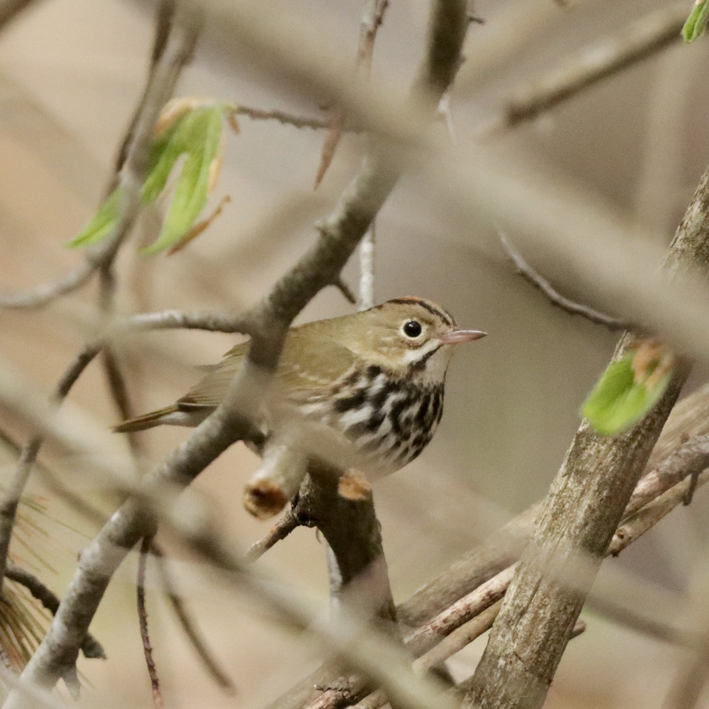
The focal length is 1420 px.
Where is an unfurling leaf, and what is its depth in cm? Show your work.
Position in the image: (163, 156)
Edge pixels: (84, 246), (220, 104)
Size in the image = √((220 - 84)² + (246 - 104)²) = 197 px
True size ≈ 5.6 cm
Distance from the camera = focal length × true size / size in the image = 1420 × 5.6 / 197 = 40.4 cm
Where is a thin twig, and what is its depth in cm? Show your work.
Position in the image: (189, 624)
Edge pixels: (151, 547), (230, 693)
Size in the image = √((230 - 151)² + (693 - 547)²) = 166 px
True size ≈ 6.1 cm
Distance from the camera = focal length × true size / size in the image = 1420 × 6.1 / 166 = 52.2 cm
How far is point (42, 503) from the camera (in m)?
0.526
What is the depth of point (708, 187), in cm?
42.8
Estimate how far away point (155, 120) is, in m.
0.407
